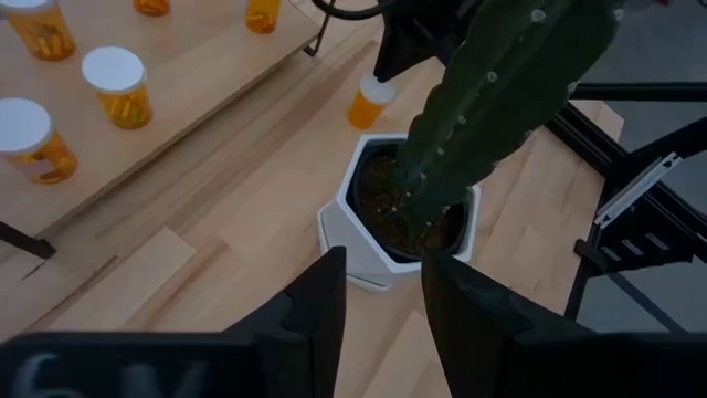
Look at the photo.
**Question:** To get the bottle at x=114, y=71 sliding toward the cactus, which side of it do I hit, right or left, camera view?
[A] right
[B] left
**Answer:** B

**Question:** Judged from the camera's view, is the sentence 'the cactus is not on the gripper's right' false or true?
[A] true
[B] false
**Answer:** B

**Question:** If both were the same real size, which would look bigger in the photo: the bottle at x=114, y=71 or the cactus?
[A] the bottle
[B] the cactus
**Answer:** B

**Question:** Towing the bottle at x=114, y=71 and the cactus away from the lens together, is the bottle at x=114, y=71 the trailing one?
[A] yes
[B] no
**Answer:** B

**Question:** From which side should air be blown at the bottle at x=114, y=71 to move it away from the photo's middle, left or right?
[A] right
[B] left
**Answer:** A

